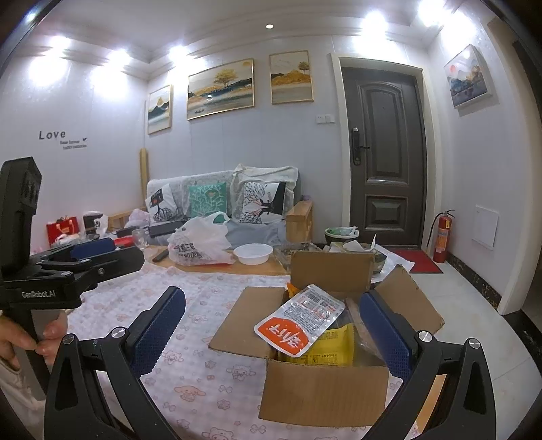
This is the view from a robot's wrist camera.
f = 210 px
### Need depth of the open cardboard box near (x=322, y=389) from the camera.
16.1 cm.

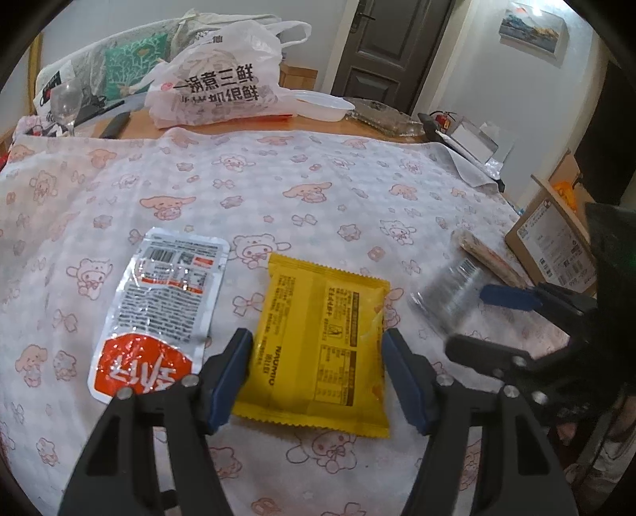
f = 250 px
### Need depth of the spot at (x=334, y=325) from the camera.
12.8 cm.

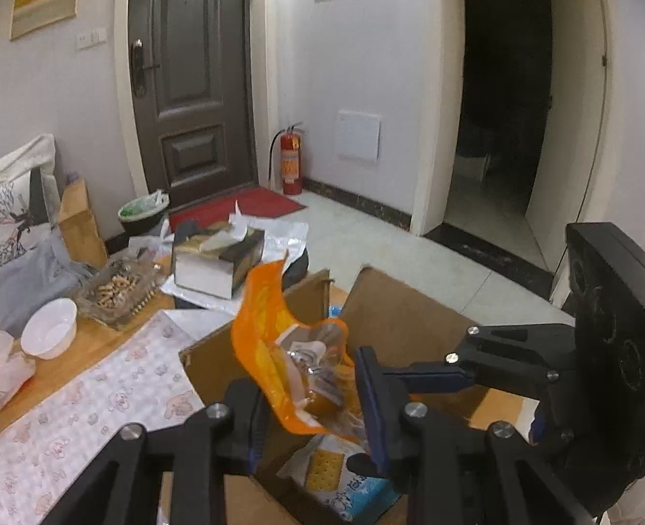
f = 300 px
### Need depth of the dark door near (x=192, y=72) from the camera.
154.5 cm.

